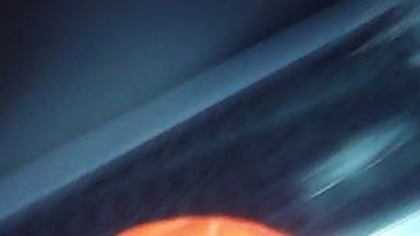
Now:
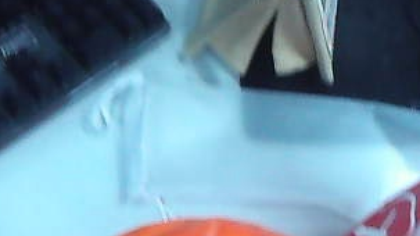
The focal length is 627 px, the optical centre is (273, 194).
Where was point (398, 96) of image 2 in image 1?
out of view
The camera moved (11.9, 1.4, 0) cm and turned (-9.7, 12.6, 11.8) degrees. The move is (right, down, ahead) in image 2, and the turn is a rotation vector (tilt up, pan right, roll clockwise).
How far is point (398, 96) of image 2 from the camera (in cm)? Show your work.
Same point in image 1: out of view, so can't triangulate
Estimated depth ≈ 56.9 cm
